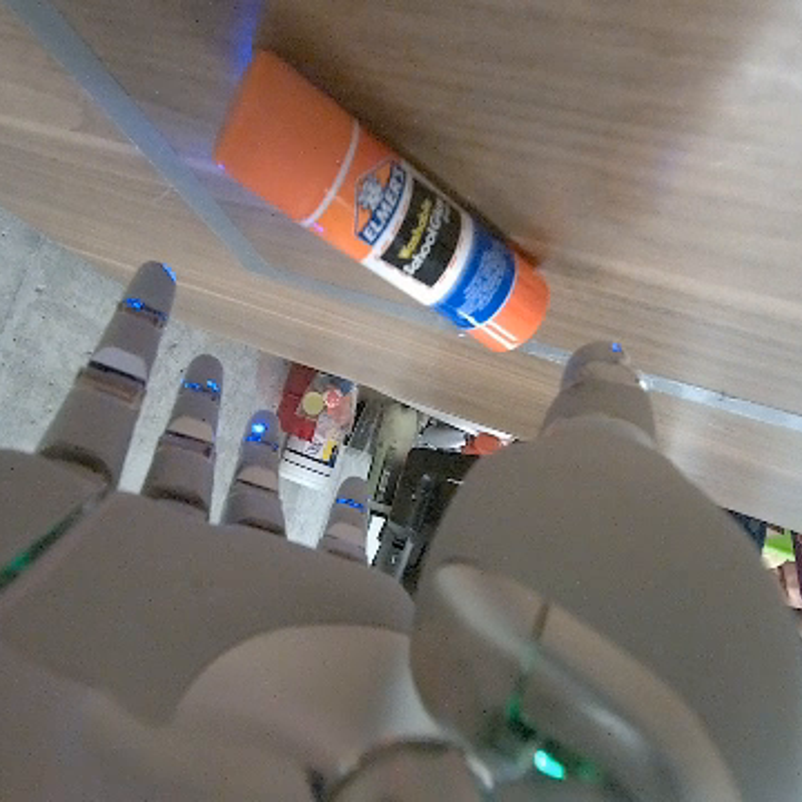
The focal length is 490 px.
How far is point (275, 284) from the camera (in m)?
0.30
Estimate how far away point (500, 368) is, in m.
0.29
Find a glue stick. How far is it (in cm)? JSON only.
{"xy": [295, 148], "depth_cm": 11.7}
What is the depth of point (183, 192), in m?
0.22
